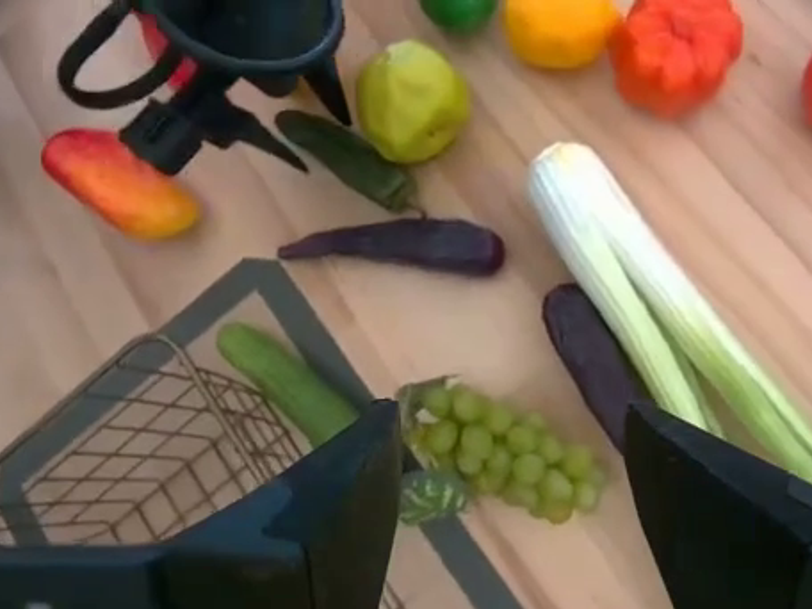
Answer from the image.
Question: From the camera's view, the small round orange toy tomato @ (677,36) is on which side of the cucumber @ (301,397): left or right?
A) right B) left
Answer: A

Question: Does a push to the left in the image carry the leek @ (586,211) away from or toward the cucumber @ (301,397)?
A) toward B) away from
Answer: A

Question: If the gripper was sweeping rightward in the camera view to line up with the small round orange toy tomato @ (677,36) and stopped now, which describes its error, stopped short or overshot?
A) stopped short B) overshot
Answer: A

